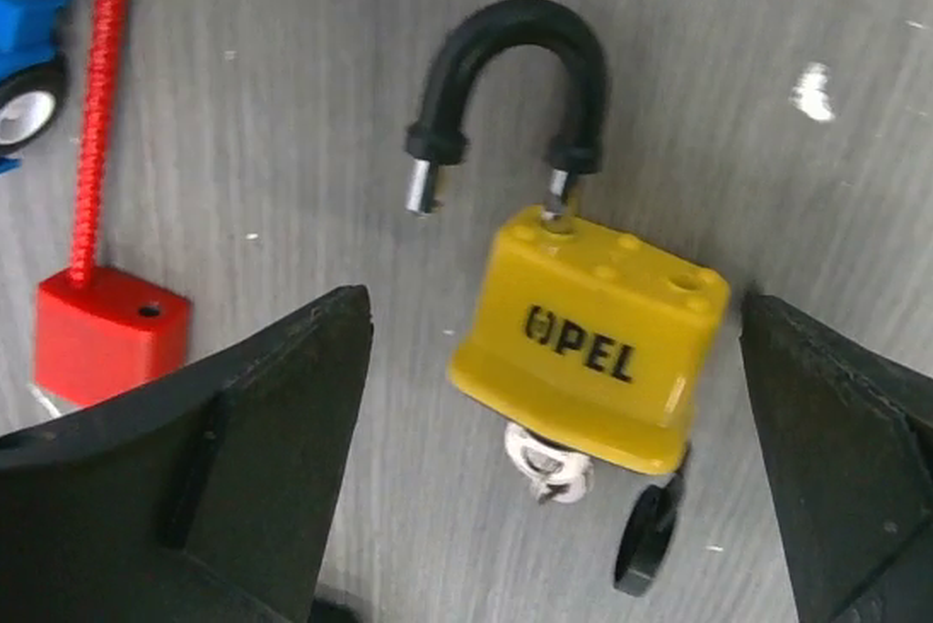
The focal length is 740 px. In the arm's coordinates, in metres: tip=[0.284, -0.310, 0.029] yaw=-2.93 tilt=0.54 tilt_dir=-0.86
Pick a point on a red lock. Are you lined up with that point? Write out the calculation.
Red lock: at (113, 325)
Spot straight below the gripper: (552, 306)
Gap right in the image: about -0.109 m
Gap up in the image: about -0.018 m
Image right, in the arm's axes = (cos(yaw), sin(yaw)) = (cos(-2.93), sin(-2.93)) = (-0.978, -0.210)
Image up, in the arm's axes = (-sin(yaw), cos(yaw)) = (0.210, -0.978)
Move = gap right * image right + gap up * image up = -0.109 * (-0.978, -0.210) + (-0.018) * (0.210, -0.978) = (0.103, 0.040) m
Goal = tip + move = (0.284, -0.310) + (0.103, 0.040) = (0.387, -0.270) m
Length of the move = sqrt(0.103^2 + 0.040^2) = 0.110 m
Lined up (within 0.02 m)? 0.110 >= 0.02, so no
